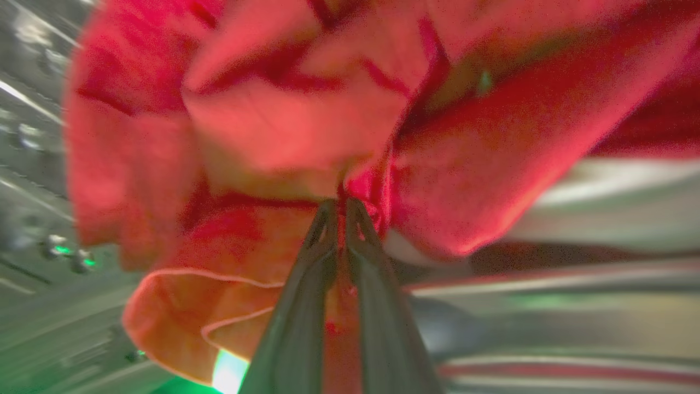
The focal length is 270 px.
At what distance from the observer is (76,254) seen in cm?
15.1
